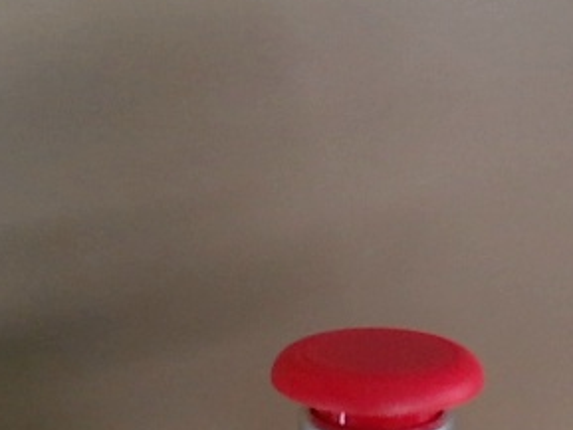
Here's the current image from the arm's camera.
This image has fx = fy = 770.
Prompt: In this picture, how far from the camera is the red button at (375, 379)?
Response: From where the picture was taken, the red button at (375, 379) is about 12.9 centimeters away.

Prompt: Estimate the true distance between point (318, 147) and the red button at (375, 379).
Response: A straight line from point (318, 147) to the red button at (375, 379) would be 29.5 centimeters long.

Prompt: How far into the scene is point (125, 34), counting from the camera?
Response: From the look of it, point (125, 34) is 40.3 centimeters from the camera.

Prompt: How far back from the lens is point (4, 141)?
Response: The distance between the lens and point (4, 141) is 42.1 centimeters.

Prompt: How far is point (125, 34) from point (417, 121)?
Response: The real-world distance between point (125, 34) and point (417, 121) is approximately 14.9 centimeters.

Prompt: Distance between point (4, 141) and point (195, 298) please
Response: In the real scene, point (4, 141) and point (195, 298) are separated by 12.3 centimeters, point to point.

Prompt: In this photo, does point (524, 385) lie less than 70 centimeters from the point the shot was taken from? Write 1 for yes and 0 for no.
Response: 1

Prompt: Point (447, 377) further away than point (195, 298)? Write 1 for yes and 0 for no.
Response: 0

